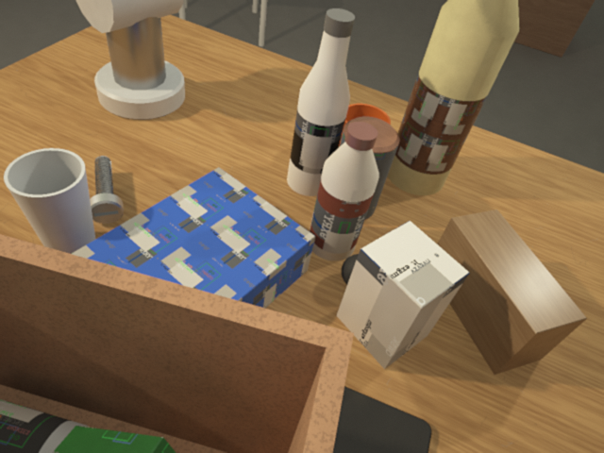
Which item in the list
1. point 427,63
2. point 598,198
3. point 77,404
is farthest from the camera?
point 598,198

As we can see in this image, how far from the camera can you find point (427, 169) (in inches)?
24.39

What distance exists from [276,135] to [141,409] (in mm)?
450

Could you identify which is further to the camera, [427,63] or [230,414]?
[427,63]

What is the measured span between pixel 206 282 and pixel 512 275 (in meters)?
0.30

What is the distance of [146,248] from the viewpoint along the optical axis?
1.482 ft

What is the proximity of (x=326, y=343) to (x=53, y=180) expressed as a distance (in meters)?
0.38

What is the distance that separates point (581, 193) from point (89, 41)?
33.72 inches

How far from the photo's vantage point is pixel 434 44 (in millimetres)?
527

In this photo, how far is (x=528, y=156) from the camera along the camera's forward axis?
2.482 feet

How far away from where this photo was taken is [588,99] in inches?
95.06

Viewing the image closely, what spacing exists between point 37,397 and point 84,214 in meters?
0.17

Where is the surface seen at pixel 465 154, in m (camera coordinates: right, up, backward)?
(0.261, 0.115, -0.737)

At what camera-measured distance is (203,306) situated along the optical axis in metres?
0.24

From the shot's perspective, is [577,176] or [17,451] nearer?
[17,451]

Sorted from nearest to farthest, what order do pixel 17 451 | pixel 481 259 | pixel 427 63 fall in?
1. pixel 17 451
2. pixel 481 259
3. pixel 427 63

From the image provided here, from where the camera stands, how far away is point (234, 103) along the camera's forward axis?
74.5cm

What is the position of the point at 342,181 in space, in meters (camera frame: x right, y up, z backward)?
(0.040, 0.045, -0.466)

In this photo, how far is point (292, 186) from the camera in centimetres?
62.5

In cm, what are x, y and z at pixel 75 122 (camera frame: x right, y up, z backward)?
(-32.4, 14.9, -66.1)

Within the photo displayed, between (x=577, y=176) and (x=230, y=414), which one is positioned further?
(x=577, y=176)

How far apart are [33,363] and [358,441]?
0.898 ft

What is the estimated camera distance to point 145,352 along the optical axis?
0.29m
